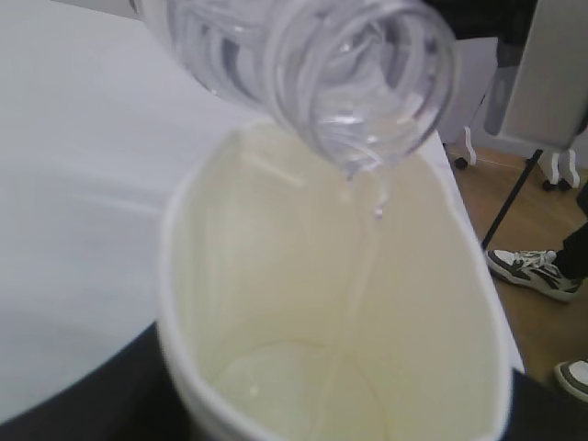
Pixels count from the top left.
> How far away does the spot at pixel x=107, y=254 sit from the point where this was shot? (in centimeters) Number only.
23.8
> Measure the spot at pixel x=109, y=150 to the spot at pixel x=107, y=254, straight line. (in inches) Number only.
4.0
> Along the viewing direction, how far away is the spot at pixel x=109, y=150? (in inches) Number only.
12.3
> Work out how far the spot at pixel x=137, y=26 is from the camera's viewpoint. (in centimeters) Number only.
50.0
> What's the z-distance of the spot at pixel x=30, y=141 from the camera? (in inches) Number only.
11.8
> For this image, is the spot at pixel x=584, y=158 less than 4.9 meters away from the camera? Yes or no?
Yes
